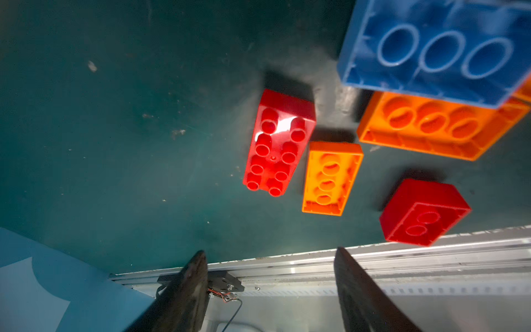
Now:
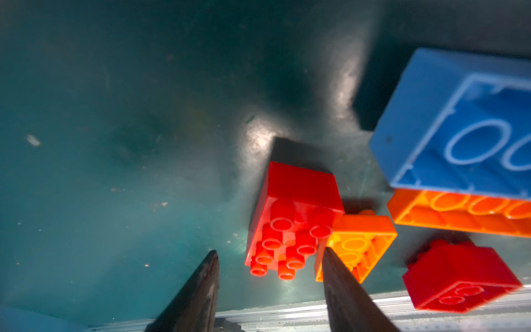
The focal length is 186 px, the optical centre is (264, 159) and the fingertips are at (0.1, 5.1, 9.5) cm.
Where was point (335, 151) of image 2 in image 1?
[315, 82]
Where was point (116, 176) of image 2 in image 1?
[148, 102]
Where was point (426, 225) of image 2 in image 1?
[385, 144]
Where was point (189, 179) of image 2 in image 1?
[202, 106]
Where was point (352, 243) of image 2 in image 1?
[330, 168]
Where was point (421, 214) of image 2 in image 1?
[381, 133]
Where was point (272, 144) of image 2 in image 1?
[266, 73]
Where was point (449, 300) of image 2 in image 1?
[414, 229]
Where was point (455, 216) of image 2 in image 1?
[410, 138]
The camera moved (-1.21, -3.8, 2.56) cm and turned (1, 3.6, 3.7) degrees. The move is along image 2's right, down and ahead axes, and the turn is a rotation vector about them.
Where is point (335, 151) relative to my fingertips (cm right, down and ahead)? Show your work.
Match in image 1: (315, 82)
Lens distortion: small, but non-square pixels can throw off triangulation
Depth by eye ≈ 8.2 cm
Right of the camera = (x - centre x) * depth / focal length = (335 - 264) * 8.2 / 186 = 3.1 cm
Down from the camera = (y - centre y) * depth / focal length = (151 - 159) * 8.2 / 186 = -0.4 cm
From the fingertips = (right, down, depth) - fingertips = (3.1, -0.4, 8.2) - (0.1, 5.1, 9.5) = (3.0, -5.5, -1.3) cm
Between the fingers? no
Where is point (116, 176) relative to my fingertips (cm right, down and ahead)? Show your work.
Match in image 1: (148, 102)
Lens distortion: small, but non-square pixels can throw off triangulation
Depth by eye ≈ 10.0 cm
Right of the camera = (x - centre x) * depth / focal length = (116 - 264) * 10.0 / 186 = -8.0 cm
Down from the camera = (y - centre y) * depth / focal length = (176 - 159) * 10.0 / 186 = 0.9 cm
From the fingertips = (right, down, depth) - fingertips = (-8.0, 0.9, 10.0) - (0.1, 5.1, 9.5) = (-8.1, -4.2, 0.5) cm
Between the fingers? no
